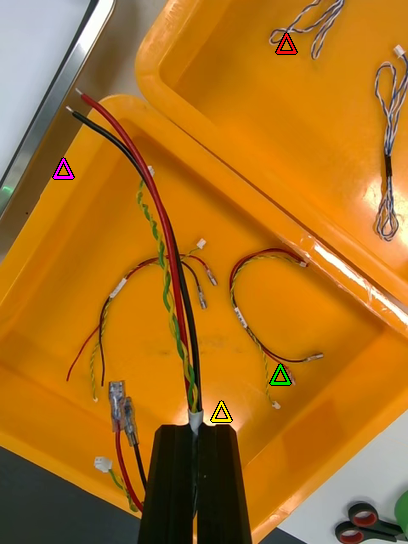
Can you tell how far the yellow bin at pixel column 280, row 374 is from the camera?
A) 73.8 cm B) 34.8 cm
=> B
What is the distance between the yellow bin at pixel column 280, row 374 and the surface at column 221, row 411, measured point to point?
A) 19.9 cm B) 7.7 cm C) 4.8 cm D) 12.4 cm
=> B
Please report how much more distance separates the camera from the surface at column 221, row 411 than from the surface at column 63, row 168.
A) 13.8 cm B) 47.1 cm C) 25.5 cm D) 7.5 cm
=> A
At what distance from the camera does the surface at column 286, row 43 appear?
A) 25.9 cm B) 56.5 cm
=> A
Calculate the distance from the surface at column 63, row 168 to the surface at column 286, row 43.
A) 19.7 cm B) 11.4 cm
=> A
